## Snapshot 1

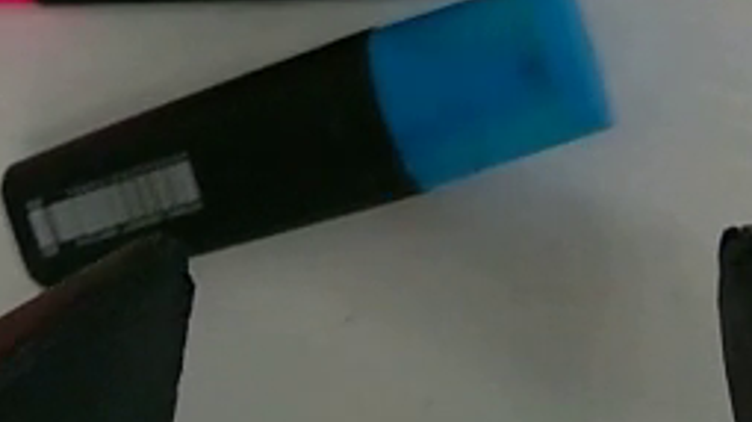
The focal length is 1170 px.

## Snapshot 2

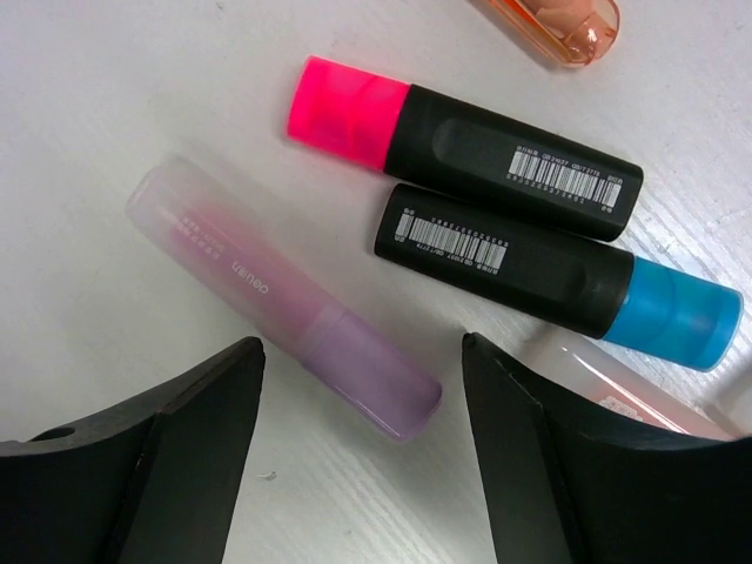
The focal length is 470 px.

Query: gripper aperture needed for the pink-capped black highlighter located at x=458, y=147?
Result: It's about 0.025 m across.
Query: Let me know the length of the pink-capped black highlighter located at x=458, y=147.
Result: It's about 0.102 m long.
